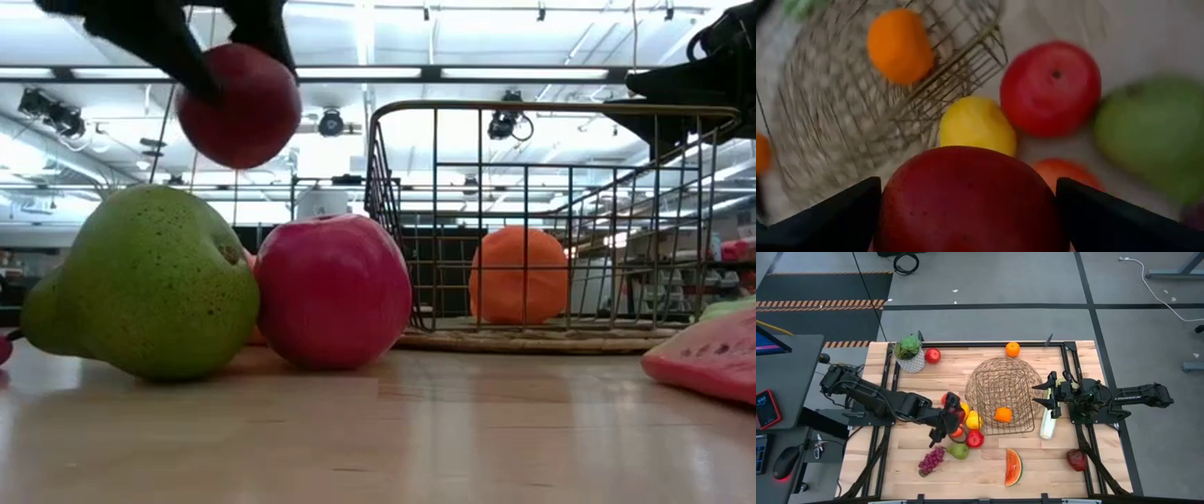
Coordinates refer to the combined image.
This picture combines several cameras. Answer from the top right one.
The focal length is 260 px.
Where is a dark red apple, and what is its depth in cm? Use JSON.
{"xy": [967, 216], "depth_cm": 8.8}
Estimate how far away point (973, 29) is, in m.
0.30
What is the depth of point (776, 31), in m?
0.49
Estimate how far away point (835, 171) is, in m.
0.37
